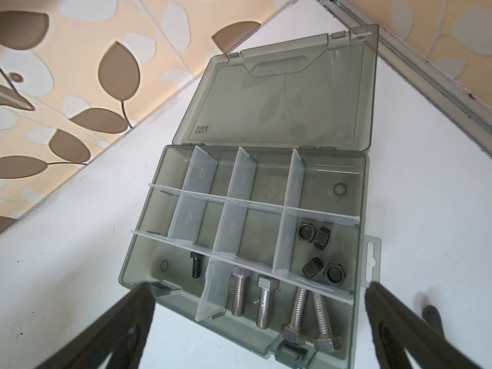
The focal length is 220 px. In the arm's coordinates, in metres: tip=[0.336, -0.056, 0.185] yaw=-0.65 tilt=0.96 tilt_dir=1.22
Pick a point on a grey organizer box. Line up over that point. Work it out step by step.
Grey organizer box: at (359, 218)
Where the gripper would land: (307, 285)
Error right in the image ≈ 0.053 m
Error up in the image ≈ 0.051 m
Image right, in the arm's axes = (cos(yaw), sin(yaw)) = (cos(-0.65), sin(-0.65)) = (0.796, -0.605)
Image up, in the arm's axes = (-sin(yaw), cos(yaw)) = (0.605, 0.796)
Move = error right × image right + error up × image up = 0.053 × (0.796, -0.605) + 0.051 × (0.605, 0.796) = (0.073, 0.009) m
New position = tip + move = (0.336, -0.056) + (0.073, 0.009) = (0.409, -0.047) m
Length of the move = √(0.073² + 0.009²) = 0.074 m
Lined up to begin with (within 0.02 m)? 0.074 ≥ 0.02, so no
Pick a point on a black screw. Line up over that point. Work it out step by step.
Black screw: at (195, 267)
Where the gripper would land: (307, 285)
Error right in the image ≈ -0.160 m
Error up in the image ≈ 0.018 m
Image right, in the arm's axes = (cos(yaw), sin(yaw)) = (cos(-0.65), sin(-0.65)) = (0.796, -0.605)
Image up, in the arm's axes = (-sin(yaw), cos(yaw)) = (0.605, 0.796)
Move = error right × image right + error up × image up = -0.160 × (0.796, -0.605) + 0.018 × (0.605, 0.796) = (-0.116, 0.111) m
New position = tip + move = (0.336, -0.056) + (-0.116, 0.111) = (0.220, 0.055) m
Length of the move = √((-0.116)² + 0.111²) = 0.161 m
Lined up to begin with (within 0.02 m)? 0.161 ≥ 0.02, so no
